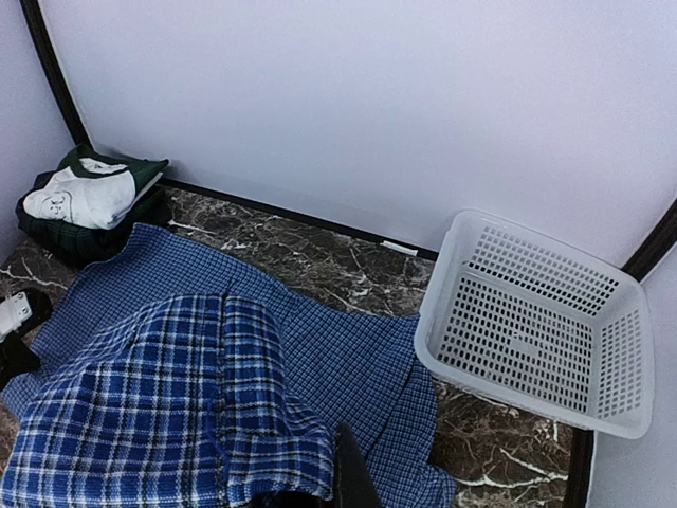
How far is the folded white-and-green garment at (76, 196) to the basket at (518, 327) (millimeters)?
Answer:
About 764 millimeters
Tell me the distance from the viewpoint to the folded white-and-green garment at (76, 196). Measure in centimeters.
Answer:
About 52.4 centimeters
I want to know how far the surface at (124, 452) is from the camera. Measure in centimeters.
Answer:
About 6.3 centimeters
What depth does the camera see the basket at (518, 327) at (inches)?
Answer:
About 19.5 inches
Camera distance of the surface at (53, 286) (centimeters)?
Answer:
About 54.0 centimeters
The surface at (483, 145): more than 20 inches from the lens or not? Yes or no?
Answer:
No
